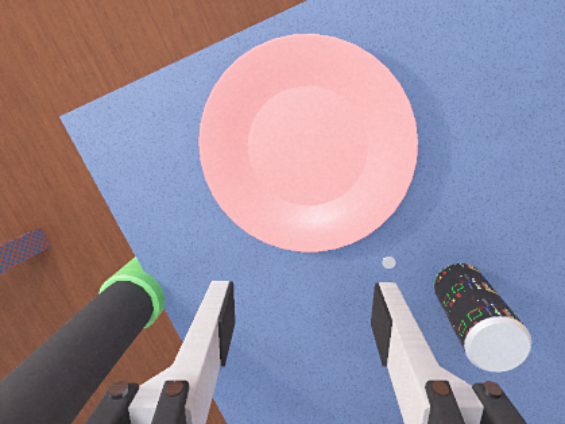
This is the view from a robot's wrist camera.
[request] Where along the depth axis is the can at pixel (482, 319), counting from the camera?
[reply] 0.352 m
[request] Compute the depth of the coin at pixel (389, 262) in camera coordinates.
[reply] 0.469 m
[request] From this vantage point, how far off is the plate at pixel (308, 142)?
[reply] 0.428 m
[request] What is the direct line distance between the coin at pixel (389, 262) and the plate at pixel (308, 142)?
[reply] 0.196 m
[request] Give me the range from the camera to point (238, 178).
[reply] 0.450 m
